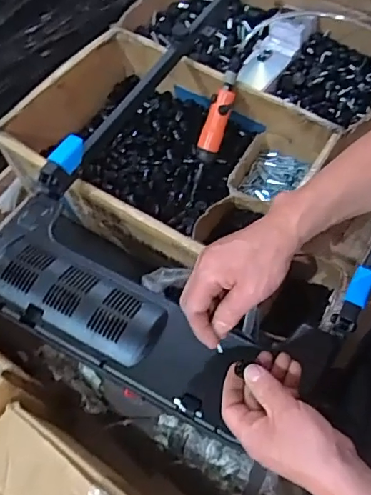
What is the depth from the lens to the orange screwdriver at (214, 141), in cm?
96.2
